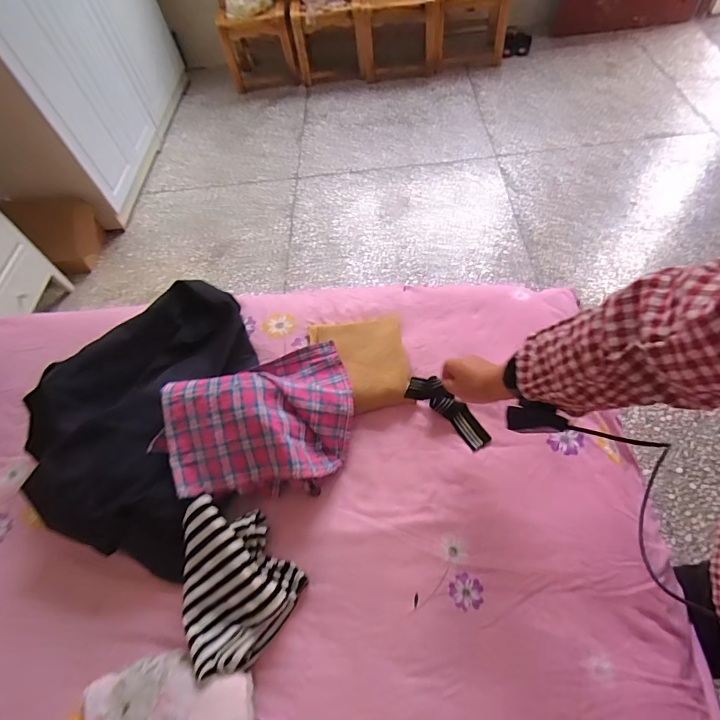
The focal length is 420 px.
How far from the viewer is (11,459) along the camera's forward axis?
0.758m

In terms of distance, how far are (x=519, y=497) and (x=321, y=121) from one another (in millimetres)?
2104

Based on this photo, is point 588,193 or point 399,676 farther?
point 588,193

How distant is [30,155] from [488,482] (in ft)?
6.208

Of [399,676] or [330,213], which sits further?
[330,213]

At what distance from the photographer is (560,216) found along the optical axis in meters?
1.645

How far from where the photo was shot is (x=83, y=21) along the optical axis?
5.330ft

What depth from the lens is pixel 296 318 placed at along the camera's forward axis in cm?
86.5

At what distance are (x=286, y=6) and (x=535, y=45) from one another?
1297 mm

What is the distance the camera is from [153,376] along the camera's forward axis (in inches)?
30.51

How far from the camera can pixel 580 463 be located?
0.651 metres

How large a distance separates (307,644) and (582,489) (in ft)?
1.508

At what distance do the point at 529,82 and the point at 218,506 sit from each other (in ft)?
7.898

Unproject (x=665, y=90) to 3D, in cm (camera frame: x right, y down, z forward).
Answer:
(138.8, -122.4, 189.0)

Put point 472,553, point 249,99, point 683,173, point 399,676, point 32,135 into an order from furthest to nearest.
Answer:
point 249,99 > point 683,173 > point 32,135 > point 472,553 > point 399,676

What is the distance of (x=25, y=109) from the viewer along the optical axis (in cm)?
141.5

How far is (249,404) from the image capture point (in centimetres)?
64.8

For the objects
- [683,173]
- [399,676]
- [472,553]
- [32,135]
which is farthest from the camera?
[683,173]

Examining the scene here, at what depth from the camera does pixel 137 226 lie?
1838 millimetres

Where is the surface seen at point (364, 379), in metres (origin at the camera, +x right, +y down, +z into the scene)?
(0.008, 0.034, 0.739)

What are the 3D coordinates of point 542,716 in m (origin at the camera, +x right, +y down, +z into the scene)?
(0.221, 0.431, 0.503)

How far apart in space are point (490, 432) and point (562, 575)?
22.5cm

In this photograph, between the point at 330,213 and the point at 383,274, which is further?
the point at 330,213
